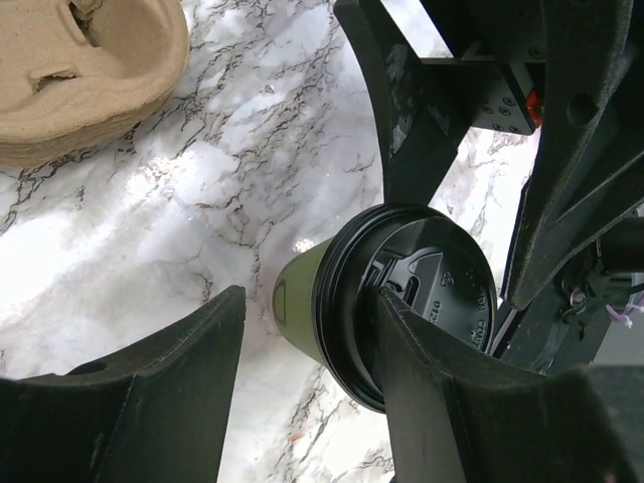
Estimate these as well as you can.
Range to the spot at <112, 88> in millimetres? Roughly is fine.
154mm.
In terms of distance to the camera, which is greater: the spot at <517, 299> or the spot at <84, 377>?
The spot at <517, 299>.
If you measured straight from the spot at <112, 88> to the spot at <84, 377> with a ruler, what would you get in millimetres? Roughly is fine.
129mm.
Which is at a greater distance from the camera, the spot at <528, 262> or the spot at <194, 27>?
The spot at <194, 27>.
